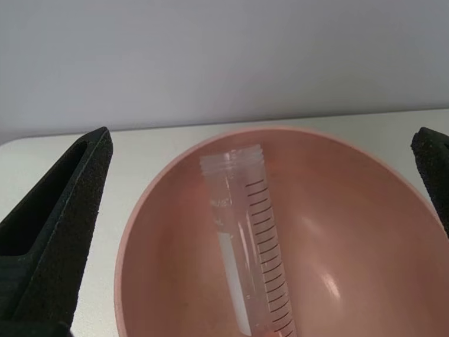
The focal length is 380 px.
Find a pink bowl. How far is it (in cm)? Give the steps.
Pixel: (373, 273)
Edge pixels: (296, 129), (296, 330)
Span in pixels = 330 - 129 = 201 px
Physical span ~ 11.0 cm
Depth = focal length * physical span / span in pixels = 380 * 11.0 / 201 = 20.8 cm
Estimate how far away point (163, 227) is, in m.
0.19
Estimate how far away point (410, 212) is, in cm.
18.6
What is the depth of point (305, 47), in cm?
24.7
